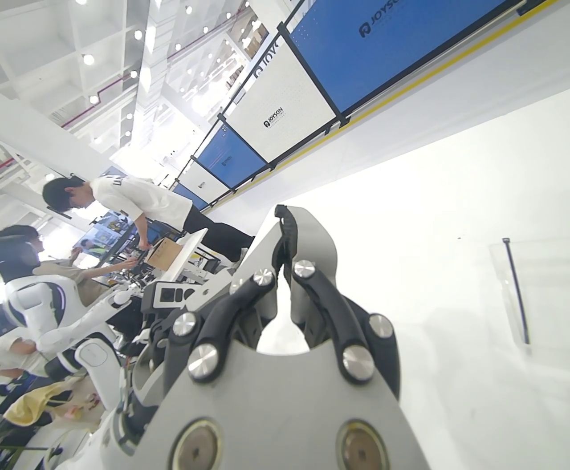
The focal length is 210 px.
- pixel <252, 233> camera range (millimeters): 2383
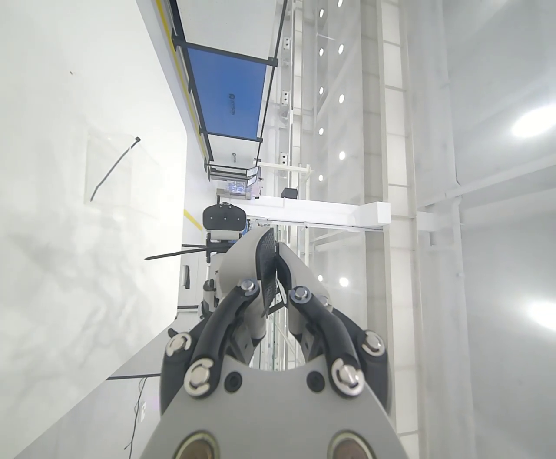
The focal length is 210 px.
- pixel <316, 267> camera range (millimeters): 5047
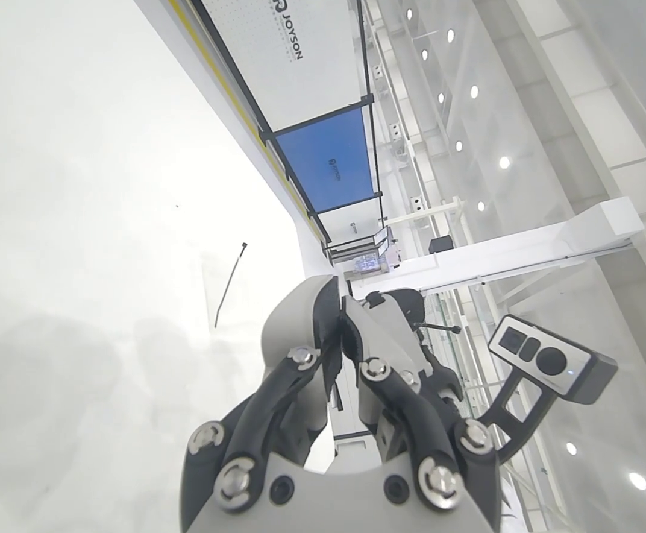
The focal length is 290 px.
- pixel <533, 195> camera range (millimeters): 3399
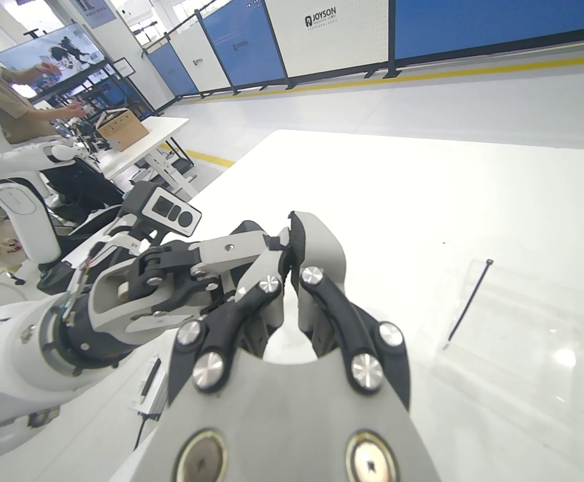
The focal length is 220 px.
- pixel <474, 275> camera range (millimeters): 236
